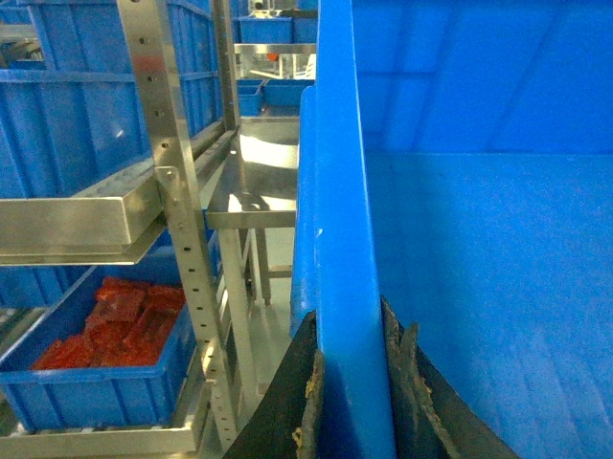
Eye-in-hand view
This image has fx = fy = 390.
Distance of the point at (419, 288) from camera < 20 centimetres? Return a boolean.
false
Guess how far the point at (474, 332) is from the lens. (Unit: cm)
around 24.5 centimetres
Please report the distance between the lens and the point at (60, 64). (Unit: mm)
around 863 millimetres
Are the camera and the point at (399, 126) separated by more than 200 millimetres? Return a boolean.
true
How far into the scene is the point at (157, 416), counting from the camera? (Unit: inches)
around 31.8 inches
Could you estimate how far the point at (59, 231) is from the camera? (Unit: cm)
around 51.7 centimetres
